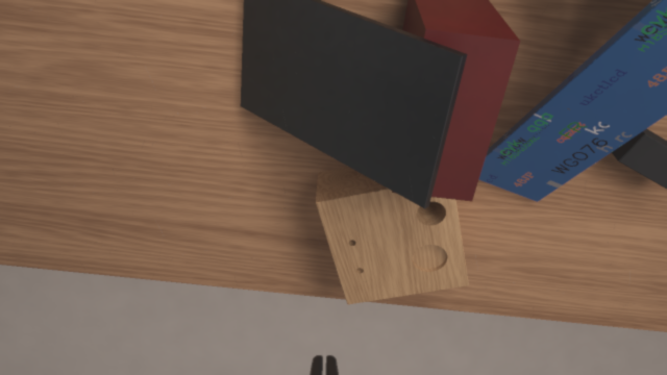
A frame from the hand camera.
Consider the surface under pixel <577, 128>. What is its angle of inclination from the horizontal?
27°.
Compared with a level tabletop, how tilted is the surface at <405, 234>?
0°.
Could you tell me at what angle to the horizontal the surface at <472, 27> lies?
90°.
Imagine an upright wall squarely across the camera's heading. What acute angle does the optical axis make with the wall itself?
33°.
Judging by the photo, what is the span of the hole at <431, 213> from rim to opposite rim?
1 inch.
